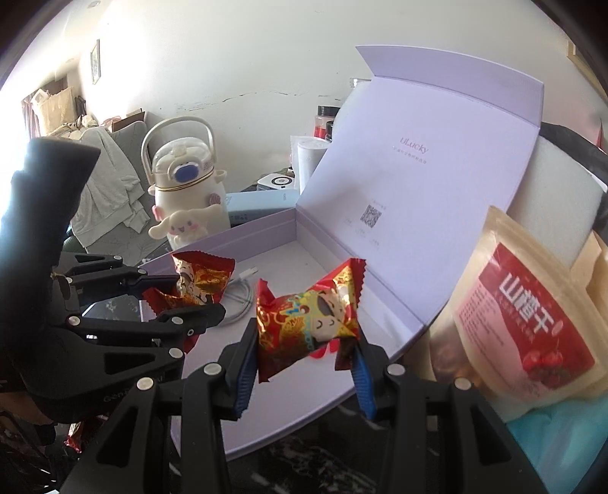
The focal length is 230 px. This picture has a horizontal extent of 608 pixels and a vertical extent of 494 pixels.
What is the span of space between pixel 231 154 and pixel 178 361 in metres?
0.685

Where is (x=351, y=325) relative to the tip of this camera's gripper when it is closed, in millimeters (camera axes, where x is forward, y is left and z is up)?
(-40, -18, 12)

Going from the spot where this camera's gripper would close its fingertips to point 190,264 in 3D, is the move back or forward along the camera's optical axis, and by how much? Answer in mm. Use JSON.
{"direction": "forward", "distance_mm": 30}

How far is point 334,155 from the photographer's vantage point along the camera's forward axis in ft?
0.880

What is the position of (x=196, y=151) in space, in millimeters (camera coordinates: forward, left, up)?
(226, 122, 127)

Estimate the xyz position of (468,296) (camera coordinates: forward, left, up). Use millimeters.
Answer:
(128, -112, -23)

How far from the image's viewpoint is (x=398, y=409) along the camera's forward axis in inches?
2.12

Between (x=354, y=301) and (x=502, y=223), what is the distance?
0.324 ft

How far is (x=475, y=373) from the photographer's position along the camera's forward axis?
4.52 inches

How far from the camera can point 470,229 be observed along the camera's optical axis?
0.156m

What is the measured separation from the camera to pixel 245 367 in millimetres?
76

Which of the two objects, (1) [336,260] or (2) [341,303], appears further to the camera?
(1) [336,260]

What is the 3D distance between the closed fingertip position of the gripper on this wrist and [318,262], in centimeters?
18.6

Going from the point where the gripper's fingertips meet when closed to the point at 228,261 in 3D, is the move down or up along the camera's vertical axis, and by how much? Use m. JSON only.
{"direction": "up", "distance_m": 0.038}

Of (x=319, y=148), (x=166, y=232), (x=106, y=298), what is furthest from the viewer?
(x=319, y=148)

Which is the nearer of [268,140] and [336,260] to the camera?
[336,260]

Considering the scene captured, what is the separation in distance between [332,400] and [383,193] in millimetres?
192

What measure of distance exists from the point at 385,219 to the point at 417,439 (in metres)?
0.203

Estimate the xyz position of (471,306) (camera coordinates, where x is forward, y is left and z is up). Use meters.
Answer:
(0.125, -0.113, -0.029)

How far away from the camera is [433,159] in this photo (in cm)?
18.0

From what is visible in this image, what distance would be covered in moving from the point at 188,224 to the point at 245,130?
449mm

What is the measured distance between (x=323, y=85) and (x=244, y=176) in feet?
1.223

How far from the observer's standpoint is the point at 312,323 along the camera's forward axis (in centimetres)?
9.0

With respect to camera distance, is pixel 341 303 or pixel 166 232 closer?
pixel 341 303

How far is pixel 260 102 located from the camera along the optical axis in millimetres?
480

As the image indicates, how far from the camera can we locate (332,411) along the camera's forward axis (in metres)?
0.181

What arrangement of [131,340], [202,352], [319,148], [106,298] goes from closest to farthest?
[131,340] → [106,298] → [202,352] → [319,148]
